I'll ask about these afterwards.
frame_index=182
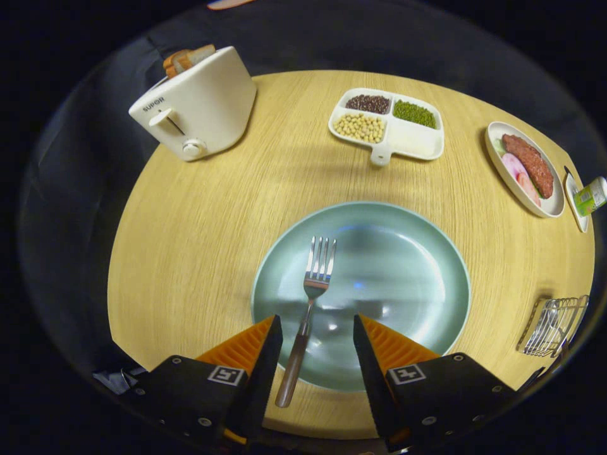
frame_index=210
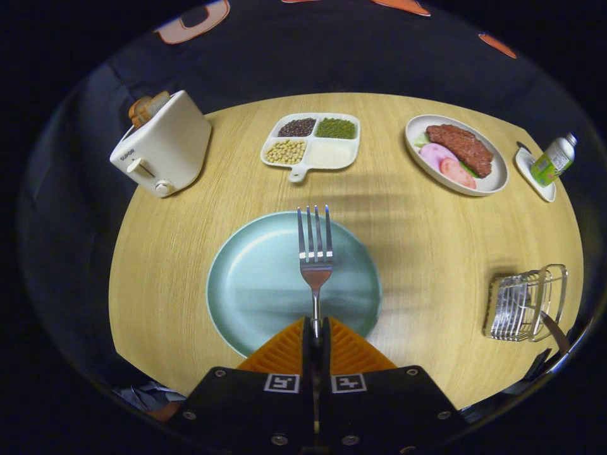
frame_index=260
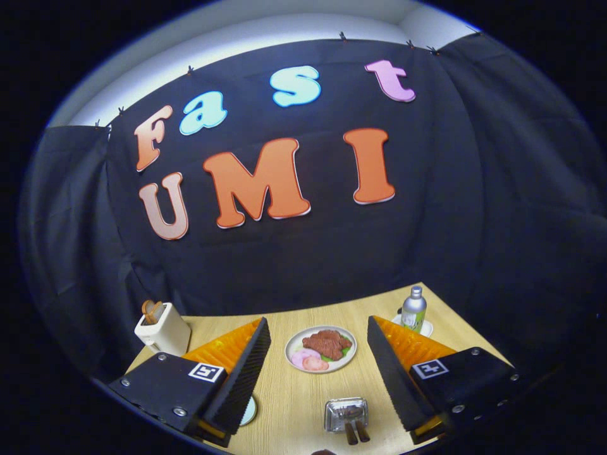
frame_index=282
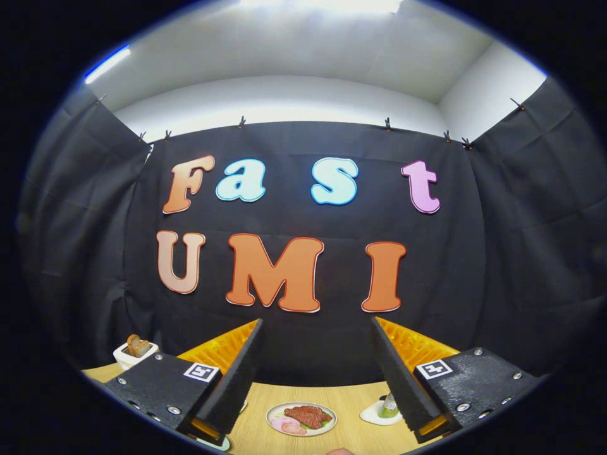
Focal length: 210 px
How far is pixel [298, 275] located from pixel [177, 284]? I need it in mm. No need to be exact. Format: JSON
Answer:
{"answer_mm": 535}
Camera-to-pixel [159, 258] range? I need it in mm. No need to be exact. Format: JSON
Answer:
{"answer_mm": 766}
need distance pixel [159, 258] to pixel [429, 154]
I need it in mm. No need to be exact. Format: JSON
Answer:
{"answer_mm": 1401}
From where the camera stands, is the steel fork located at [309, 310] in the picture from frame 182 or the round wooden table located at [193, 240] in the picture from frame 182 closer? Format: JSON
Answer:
{"answer": "steel fork"}
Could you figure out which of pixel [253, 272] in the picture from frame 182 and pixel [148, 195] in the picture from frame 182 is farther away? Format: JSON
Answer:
{"answer": "pixel [148, 195] in the picture from frame 182"}
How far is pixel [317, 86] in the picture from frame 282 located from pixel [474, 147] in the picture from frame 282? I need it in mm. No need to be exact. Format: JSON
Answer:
{"answer_mm": 1563}
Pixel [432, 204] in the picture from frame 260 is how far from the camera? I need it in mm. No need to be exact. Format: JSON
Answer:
{"answer_mm": 684}
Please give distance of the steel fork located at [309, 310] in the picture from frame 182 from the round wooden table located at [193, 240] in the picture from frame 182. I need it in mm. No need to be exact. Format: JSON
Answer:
{"answer_mm": 184}
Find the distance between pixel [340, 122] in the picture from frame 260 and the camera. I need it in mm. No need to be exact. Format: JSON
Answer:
{"answer_mm": 618}
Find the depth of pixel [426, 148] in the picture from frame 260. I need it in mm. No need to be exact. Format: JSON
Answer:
{"answer_mm": 624}
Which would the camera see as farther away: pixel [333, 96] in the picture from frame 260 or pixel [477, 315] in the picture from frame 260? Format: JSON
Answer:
{"answer": "pixel [477, 315] in the picture from frame 260"}
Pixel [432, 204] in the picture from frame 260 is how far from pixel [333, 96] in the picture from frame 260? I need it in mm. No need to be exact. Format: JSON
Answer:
{"answer_mm": 589}
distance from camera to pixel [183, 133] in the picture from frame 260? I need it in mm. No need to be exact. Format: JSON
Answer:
{"answer_mm": 639}
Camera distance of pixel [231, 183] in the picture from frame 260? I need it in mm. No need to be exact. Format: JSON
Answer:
{"answer_mm": 694}
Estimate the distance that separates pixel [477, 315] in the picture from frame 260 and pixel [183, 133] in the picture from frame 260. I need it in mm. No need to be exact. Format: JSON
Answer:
{"answer_mm": 1683}
